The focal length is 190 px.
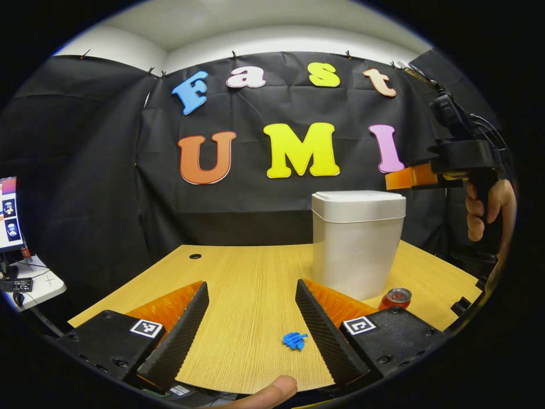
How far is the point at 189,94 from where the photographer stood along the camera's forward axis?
30.61 inches

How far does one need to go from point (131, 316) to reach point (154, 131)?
1041 mm

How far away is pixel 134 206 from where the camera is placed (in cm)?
75.3

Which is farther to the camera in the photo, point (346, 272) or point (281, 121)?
point (281, 121)

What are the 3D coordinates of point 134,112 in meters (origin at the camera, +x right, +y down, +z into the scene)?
(-0.766, -0.620, 0.686)

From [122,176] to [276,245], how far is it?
87.1 cm

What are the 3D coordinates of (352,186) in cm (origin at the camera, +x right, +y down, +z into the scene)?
(39.1, -10.0, 82.5)

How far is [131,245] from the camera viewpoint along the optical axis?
71.3 centimetres

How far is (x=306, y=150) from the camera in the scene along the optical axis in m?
0.803

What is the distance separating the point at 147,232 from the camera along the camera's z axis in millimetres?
790

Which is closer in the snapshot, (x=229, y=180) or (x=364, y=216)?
(x=364, y=216)

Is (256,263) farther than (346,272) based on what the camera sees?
Yes

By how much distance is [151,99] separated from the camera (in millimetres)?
737

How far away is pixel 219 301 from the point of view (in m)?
0.354

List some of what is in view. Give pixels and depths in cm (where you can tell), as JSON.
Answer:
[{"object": "white bin", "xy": [357, 250], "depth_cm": 30.2}, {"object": "can", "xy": [397, 297]}, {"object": "blue crumpled paper", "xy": [294, 340], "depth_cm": 21.8}, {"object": "desk", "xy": [244, 272], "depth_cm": 50.6}]

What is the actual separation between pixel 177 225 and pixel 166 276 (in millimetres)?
425

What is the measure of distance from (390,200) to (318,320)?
11.23 inches

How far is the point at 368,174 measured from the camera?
2.706 feet
